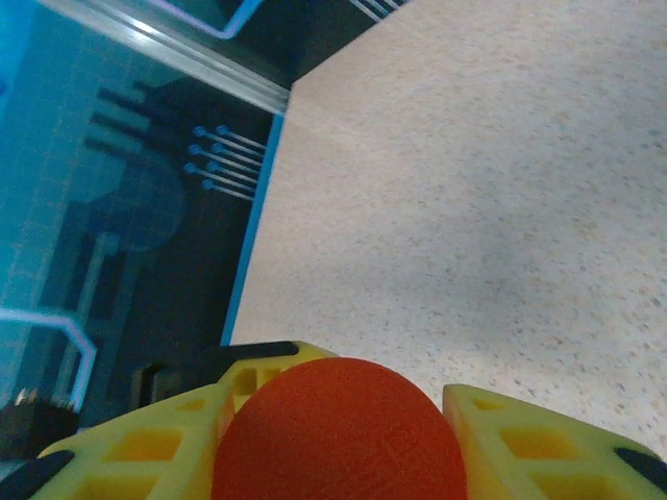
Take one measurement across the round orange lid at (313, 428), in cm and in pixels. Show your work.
True size ≈ 4.2 cm
Edges: (228, 428), (450, 428)
Apparent size = 450 - 228 = 222 px
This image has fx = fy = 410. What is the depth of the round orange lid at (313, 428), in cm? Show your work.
Depth = focal length * true size / apparent size = 410 * 4.2 / 222 = 7.8 cm
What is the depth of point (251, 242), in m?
0.777
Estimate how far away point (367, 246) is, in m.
0.463
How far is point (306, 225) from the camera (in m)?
0.596
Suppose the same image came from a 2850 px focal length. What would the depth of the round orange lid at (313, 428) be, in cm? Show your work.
Depth = focal length * true size / apparent size = 2850 * 4.2 / 222 = 53.9 cm
